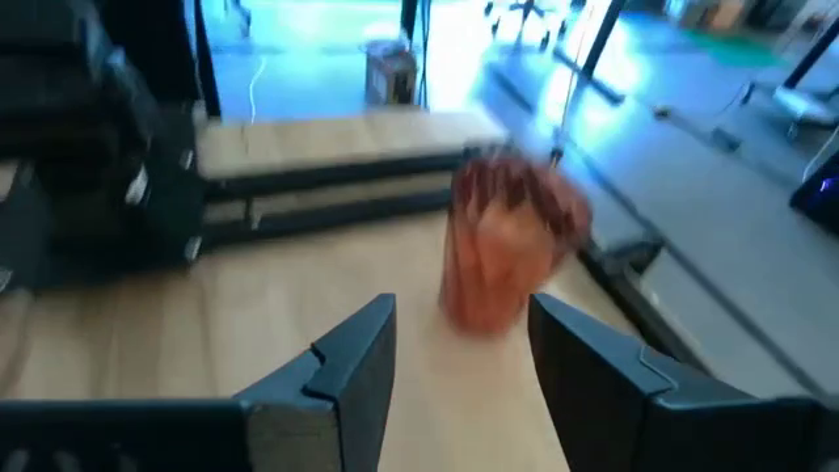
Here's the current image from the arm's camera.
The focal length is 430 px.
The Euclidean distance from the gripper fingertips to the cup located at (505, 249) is 15.7cm.
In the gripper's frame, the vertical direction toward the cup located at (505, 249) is down.
